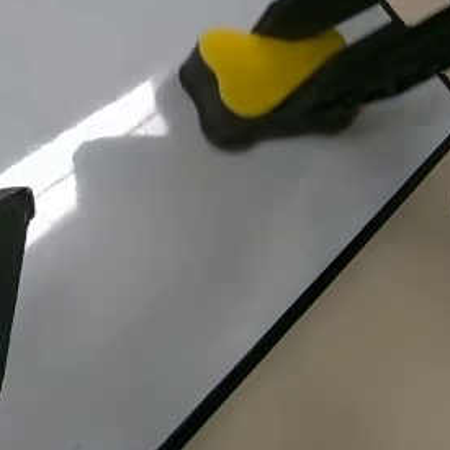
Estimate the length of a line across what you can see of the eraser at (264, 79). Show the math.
True size: about 3.6 cm
Opposite edges: (256, 35), (275, 136)
Size in pixels = sqrt((275 - 256)^2 + (136 - 35)^2) = 103 px
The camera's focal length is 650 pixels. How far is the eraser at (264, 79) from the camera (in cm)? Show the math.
Depth = focal length * true size / size in pixels = 650 * 3.6 / 103 = 22.7 cm
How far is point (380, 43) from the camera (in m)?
0.199
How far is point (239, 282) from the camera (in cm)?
19.7
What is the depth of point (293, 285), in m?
0.206
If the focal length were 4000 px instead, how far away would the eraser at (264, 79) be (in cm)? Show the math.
Depth = focal length * true size / size in pixels = 4000 * 3.6 / 103 = 139.8 cm
